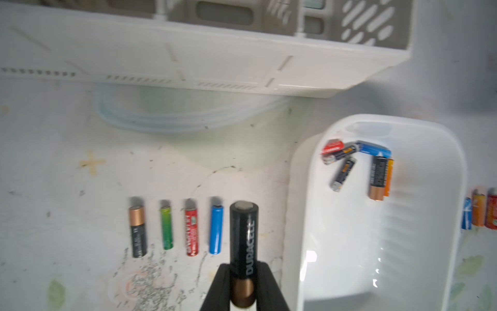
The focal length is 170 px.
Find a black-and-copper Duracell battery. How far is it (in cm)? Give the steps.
Location: (244, 211)
Edge pixels: (230, 254), (256, 254)
Size in the image = 256 − 230 = 26 px
Real size ≈ 1.3 cm
Distance = focal length × real size / size in the image = 170 × 1.3 / 26 = 8.5 cm
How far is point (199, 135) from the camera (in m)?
0.19
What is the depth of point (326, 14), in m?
0.19
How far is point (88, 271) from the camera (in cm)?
18.3
